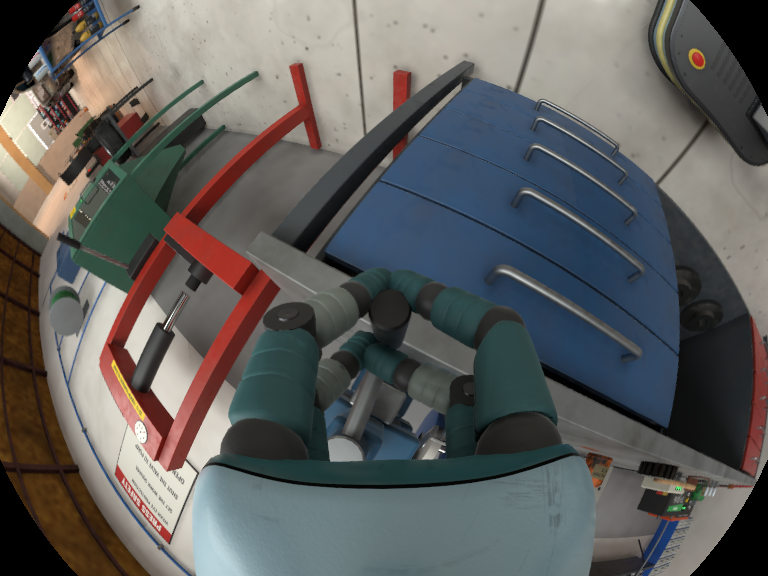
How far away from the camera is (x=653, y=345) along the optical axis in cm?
23.0

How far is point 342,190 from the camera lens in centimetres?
34.2

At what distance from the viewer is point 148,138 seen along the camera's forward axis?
1865mm

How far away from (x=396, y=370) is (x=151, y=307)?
159.3 centimetres

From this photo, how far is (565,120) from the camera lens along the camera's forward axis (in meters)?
0.447

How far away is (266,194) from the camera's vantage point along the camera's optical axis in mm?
1230

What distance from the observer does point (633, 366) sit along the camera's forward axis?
0.224 m

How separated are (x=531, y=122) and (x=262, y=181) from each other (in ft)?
4.501

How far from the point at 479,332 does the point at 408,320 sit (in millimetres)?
32

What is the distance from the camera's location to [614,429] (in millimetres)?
178

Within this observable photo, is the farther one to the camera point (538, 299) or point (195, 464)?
point (195, 464)

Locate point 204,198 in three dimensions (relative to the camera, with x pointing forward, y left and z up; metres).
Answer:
(0.821, 0.744, 0.371)

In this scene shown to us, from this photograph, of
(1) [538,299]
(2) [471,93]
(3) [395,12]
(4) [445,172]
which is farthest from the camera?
(3) [395,12]

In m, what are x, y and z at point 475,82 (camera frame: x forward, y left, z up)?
(0.496, -0.248, 0.556)

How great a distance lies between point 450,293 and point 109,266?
1486 millimetres

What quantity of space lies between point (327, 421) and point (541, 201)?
0.368m

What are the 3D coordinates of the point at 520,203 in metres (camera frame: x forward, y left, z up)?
(0.322, -0.201, 0.125)

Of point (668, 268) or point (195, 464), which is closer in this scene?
point (668, 268)

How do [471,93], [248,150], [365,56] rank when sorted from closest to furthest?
[471,93] → [365,56] → [248,150]

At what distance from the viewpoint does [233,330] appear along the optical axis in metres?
0.602

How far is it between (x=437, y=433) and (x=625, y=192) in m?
0.690

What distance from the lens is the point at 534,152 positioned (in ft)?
1.228

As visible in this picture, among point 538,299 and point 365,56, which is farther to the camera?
point 365,56
